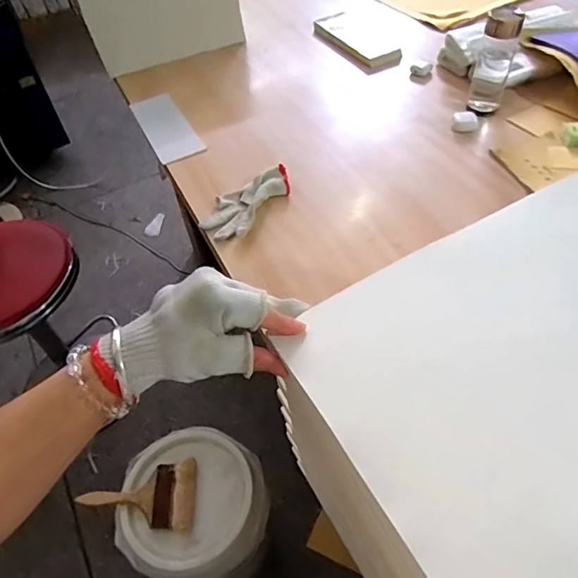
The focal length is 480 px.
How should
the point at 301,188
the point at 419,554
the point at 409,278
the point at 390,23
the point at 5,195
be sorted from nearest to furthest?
1. the point at 419,554
2. the point at 409,278
3. the point at 301,188
4. the point at 390,23
5. the point at 5,195

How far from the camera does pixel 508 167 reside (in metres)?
0.904

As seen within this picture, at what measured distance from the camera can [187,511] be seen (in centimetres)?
87.9

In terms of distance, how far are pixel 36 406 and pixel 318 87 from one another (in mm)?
1047

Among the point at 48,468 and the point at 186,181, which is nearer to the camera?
the point at 48,468

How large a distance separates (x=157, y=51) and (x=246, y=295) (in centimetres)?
114.6

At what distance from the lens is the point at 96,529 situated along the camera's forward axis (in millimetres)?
1217

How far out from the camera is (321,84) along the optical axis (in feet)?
3.859

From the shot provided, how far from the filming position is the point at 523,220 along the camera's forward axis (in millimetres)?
403

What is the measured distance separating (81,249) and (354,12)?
1413 mm

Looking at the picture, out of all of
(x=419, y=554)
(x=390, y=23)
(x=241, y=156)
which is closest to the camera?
(x=419, y=554)

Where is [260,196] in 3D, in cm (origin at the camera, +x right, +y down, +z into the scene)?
(-5.1, -16.5, 85.9)

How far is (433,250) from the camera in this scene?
388 mm

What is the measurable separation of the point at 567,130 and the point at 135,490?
3.565 feet

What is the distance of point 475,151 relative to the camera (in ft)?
3.130

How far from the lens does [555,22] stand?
44.48 inches

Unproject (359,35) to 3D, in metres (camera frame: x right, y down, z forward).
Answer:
(0.188, -0.673, 1.282)

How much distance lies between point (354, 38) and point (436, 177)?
60.5cm

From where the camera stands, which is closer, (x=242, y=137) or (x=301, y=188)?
(x=301, y=188)

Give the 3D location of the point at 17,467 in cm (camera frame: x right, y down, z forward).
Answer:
(-17.8, 11.8, 31.8)

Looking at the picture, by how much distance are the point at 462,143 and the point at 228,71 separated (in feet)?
2.228

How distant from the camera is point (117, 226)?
83.17 inches

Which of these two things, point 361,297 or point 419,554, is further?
point 361,297
